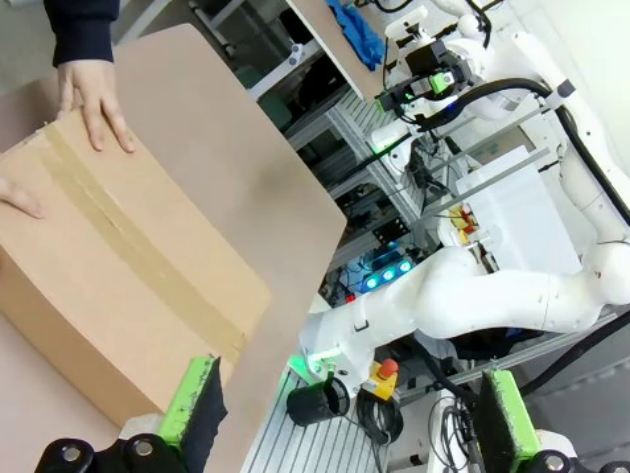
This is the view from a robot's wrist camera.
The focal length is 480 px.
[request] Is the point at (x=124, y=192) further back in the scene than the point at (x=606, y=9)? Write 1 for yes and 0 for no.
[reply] 0
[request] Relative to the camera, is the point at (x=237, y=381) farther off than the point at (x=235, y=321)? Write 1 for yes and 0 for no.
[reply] 1
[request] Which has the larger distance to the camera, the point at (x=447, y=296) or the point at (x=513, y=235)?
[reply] point at (x=513, y=235)
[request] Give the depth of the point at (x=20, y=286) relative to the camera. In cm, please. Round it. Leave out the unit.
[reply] 40
